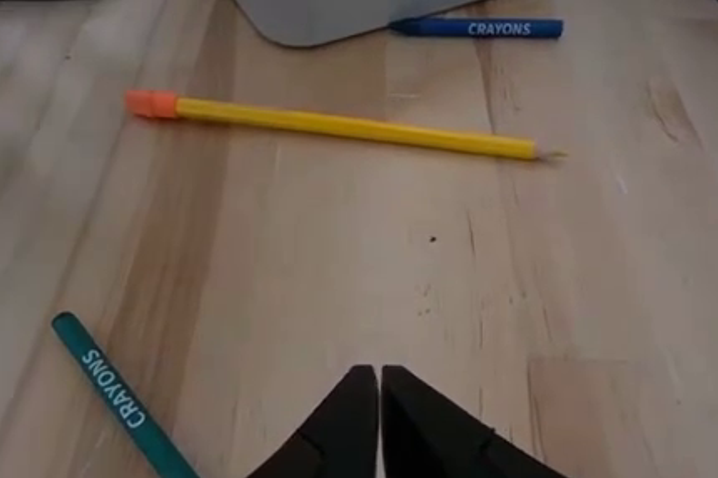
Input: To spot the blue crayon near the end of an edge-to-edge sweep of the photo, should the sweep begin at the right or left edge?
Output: left
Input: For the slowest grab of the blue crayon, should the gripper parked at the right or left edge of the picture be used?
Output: left
